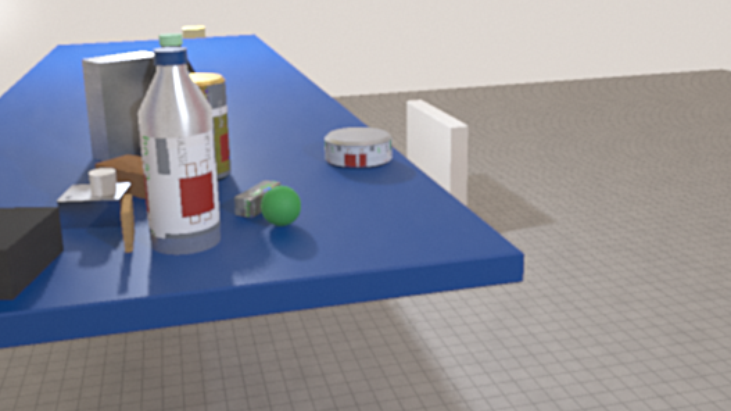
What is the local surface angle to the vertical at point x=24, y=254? 0 deg
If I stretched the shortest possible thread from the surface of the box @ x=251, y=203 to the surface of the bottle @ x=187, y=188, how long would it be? 45mm
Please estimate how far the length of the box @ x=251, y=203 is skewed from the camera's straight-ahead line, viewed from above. 22 deg
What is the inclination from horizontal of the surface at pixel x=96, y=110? 90 deg
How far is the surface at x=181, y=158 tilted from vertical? 0 deg
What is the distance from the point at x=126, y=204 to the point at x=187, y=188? 71mm
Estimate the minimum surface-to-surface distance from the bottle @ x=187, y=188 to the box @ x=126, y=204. 15mm
